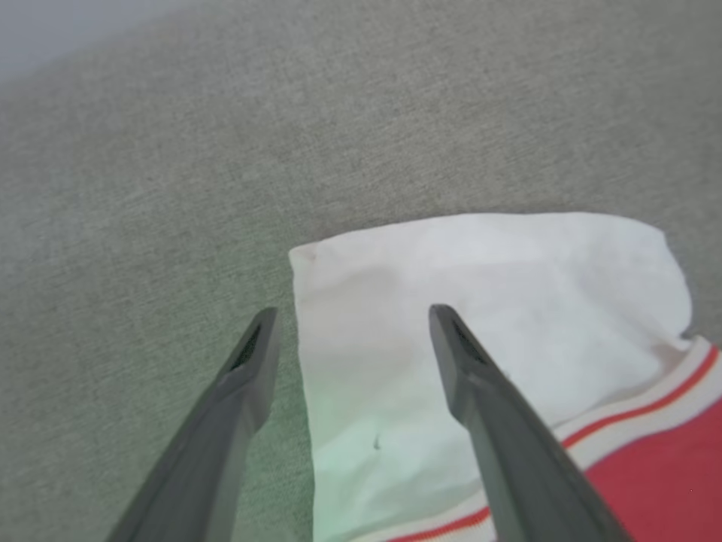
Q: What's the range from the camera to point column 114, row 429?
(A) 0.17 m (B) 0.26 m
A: (A) 0.17 m
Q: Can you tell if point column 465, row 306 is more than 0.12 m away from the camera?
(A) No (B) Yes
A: (B) Yes
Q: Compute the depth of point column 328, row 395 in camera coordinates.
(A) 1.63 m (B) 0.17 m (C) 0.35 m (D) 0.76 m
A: (B) 0.17 m
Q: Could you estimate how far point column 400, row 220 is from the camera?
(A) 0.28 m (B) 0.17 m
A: (B) 0.17 m
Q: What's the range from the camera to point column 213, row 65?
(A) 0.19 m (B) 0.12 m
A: (A) 0.19 m
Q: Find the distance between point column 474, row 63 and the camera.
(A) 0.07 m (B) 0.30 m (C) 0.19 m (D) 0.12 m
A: (C) 0.19 m
